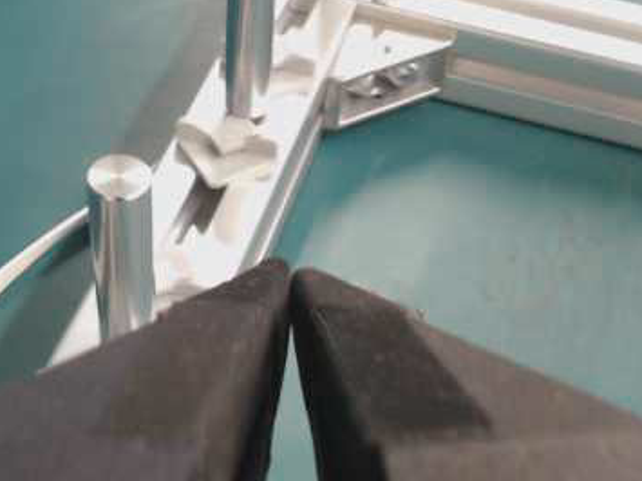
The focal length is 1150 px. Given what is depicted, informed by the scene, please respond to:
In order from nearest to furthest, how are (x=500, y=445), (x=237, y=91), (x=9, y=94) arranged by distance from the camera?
(x=500, y=445) → (x=237, y=91) → (x=9, y=94)

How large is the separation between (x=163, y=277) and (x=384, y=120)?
11.8 centimetres

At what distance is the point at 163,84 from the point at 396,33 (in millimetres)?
71

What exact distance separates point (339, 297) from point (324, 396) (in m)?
0.02

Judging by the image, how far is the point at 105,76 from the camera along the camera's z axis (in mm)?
346

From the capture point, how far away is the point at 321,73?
0.31m

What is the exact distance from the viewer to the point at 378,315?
0.14 meters

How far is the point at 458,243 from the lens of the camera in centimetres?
31.1

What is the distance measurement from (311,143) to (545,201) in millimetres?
68

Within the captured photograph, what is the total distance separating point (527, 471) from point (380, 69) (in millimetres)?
246

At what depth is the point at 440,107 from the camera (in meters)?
0.35

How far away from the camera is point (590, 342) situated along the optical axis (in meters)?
0.29

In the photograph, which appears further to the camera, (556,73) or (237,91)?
(556,73)

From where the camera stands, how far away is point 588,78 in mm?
338

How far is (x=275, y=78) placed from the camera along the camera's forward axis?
30.6cm

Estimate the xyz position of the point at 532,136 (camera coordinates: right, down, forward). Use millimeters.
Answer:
(63, -31, 345)

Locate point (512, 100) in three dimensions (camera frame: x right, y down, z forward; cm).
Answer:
(5.7, -4.1, 34.4)

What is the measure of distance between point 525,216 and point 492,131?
3.5 centimetres

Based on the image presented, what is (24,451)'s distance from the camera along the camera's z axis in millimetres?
94

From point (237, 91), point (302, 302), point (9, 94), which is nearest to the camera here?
point (302, 302)

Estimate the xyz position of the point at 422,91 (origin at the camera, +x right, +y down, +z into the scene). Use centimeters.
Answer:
(3.0, -4.4, 34.1)

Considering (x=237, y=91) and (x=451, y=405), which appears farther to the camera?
(x=237, y=91)

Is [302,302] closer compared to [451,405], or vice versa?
[451,405]
